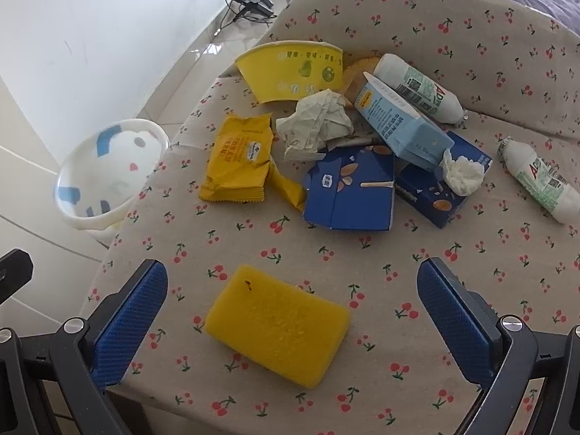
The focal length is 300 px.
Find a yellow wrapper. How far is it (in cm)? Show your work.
Pixel: (239, 165)
Edge pixels: (211, 154), (270, 160)
Span in the image = sqrt((270 - 211)**2 + (160 - 154)**2) = 59 px
Real span ~ 5.9 cm
Distance = focal length * real span / span in the image = 300 * 5.9 / 59 = 30.0 cm
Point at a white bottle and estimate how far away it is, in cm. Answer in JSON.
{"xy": [425, 93], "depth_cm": 28.2}
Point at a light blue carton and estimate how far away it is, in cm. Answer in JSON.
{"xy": [414, 139], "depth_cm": 21.2}
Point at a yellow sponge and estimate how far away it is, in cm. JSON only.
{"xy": [290, 330], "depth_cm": 16.8}
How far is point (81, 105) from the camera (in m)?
0.586
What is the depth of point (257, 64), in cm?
33.0
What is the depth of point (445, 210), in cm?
21.9
